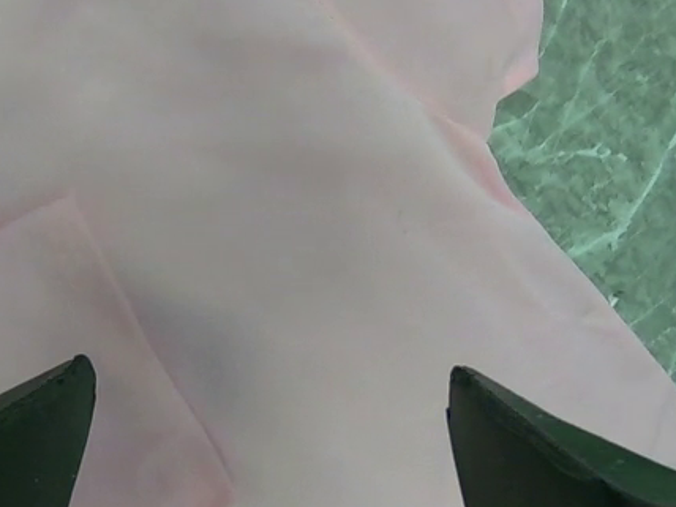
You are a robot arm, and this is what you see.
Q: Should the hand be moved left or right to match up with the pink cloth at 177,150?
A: left
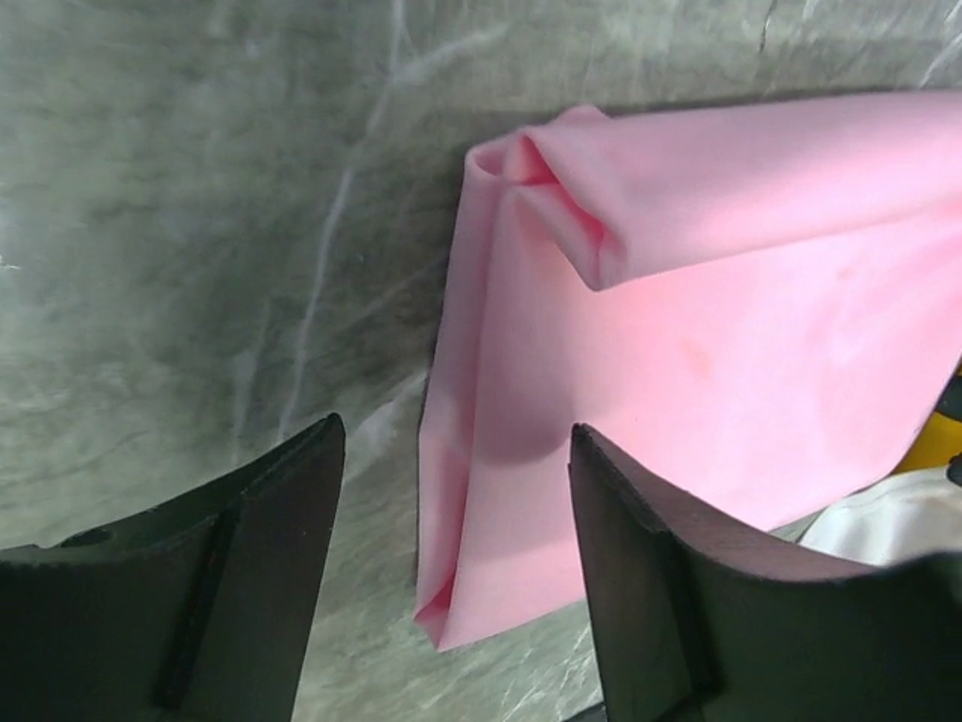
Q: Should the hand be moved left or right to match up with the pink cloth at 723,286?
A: right
